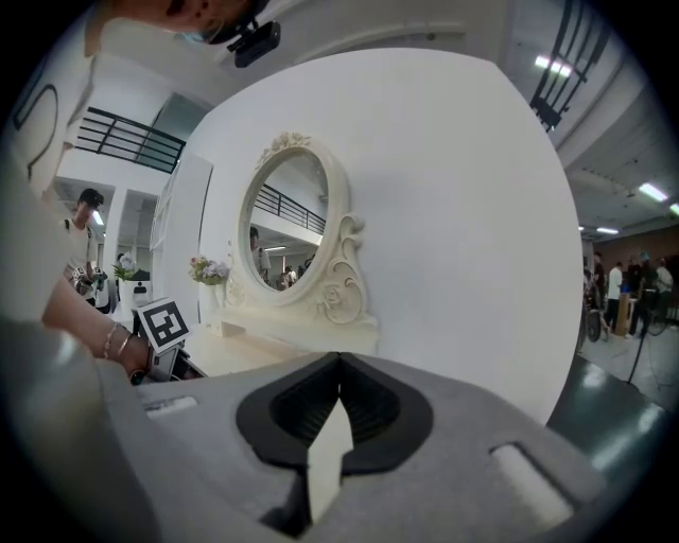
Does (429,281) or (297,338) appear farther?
(297,338)

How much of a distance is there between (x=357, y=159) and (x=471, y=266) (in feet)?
1.552

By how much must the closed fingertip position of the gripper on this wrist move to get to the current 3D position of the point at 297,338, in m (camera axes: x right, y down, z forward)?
(-0.136, 0.167, 0.394)

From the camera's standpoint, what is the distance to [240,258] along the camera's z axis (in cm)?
63.1

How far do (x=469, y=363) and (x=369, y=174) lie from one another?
0.623 meters

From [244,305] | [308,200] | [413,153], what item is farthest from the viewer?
[244,305]

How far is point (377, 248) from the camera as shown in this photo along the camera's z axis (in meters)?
0.446

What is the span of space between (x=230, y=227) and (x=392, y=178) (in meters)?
0.809

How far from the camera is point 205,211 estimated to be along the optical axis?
3.053ft

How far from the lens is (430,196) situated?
384 millimetres

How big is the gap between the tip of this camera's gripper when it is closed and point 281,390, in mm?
52

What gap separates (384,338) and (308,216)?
47.8 centimetres

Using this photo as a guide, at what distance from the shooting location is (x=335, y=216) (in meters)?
0.458

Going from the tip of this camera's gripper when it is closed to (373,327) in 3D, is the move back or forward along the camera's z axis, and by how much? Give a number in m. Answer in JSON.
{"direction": "forward", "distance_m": 0.304}

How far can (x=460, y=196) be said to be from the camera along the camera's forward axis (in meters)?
0.350

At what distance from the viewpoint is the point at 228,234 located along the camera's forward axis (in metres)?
0.752

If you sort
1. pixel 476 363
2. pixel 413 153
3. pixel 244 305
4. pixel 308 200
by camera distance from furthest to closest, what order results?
pixel 244 305 > pixel 308 200 > pixel 413 153 > pixel 476 363

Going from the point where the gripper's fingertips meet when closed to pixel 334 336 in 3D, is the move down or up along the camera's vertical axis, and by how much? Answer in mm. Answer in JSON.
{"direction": "down", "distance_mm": 134}

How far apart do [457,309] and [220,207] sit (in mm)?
1254

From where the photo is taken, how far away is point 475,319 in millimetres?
334

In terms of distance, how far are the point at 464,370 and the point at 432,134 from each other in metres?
0.709

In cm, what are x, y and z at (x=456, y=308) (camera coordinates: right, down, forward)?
(29.9, 9.2, 35.7)

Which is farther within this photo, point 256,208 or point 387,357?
point 256,208

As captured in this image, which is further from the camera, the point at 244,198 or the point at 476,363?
the point at 244,198

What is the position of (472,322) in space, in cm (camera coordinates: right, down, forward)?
(34.2, 13.1, 33.7)

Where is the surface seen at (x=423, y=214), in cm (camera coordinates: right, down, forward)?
(22.5, -15.7, 39.2)

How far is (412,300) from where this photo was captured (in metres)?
0.406
